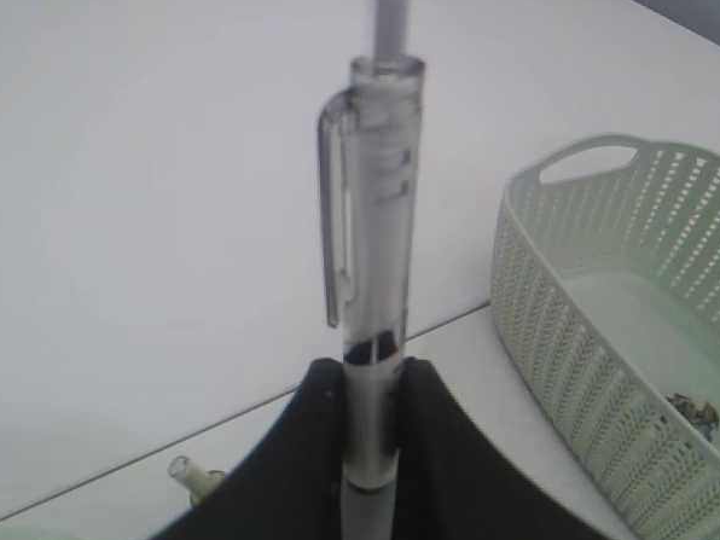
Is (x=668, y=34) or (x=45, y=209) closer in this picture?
(x=45, y=209)

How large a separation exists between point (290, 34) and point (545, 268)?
0.42 meters

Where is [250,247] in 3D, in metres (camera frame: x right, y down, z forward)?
(-0.069, -0.015, 0.377)

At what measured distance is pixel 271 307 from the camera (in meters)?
0.34

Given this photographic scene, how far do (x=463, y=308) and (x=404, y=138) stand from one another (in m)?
0.28

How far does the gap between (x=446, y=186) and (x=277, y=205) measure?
12.6 cm

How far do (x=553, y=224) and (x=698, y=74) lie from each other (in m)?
0.37

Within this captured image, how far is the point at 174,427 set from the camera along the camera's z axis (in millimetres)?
290

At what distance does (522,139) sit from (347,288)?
42.6 cm

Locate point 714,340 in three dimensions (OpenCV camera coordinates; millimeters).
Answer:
(208, 41, 354)

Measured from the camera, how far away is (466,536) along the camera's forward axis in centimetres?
6.5

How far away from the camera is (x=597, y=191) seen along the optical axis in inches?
13.90

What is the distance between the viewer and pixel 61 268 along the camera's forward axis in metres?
0.35

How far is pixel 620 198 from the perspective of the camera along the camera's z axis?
0.36 m

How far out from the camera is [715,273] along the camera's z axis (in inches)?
13.92

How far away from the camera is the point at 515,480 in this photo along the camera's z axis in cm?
7.8

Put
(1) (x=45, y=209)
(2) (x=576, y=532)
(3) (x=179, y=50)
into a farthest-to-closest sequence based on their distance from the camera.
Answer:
(3) (x=179, y=50)
(1) (x=45, y=209)
(2) (x=576, y=532)

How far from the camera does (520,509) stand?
7.1 centimetres

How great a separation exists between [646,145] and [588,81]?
0.25m

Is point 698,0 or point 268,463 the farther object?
point 698,0

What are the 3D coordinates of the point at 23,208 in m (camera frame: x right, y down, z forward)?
(-0.216, -0.040, 0.385)

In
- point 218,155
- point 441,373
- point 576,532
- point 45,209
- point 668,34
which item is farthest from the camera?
point 668,34

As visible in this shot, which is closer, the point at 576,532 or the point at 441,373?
the point at 576,532
